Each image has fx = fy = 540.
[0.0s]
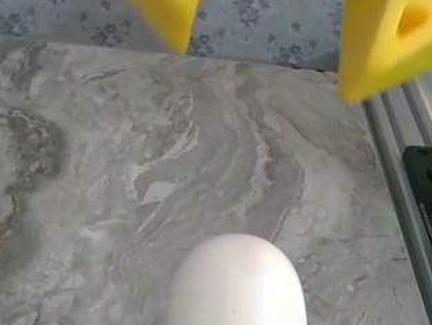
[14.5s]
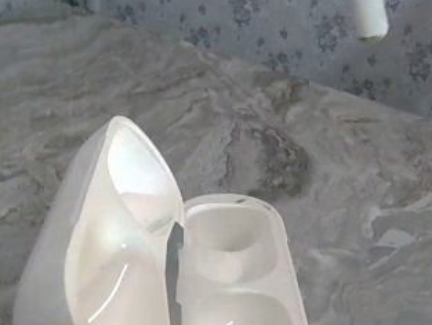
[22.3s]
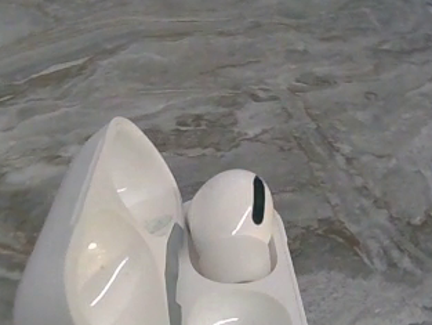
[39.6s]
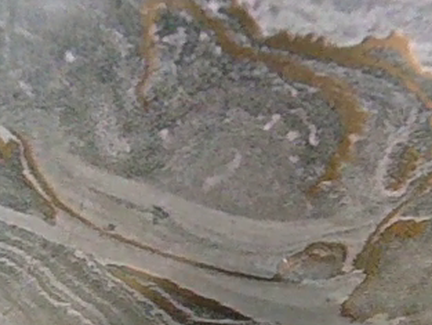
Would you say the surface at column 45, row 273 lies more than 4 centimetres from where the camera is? Yes.
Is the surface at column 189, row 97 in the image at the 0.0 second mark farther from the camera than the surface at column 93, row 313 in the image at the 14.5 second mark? Yes.
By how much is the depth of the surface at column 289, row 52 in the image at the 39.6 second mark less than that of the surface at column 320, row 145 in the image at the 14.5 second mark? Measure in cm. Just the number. 45.1
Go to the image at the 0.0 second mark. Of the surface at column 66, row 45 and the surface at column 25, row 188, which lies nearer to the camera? surface at column 25, row 188
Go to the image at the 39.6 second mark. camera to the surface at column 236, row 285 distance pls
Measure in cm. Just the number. 7.6
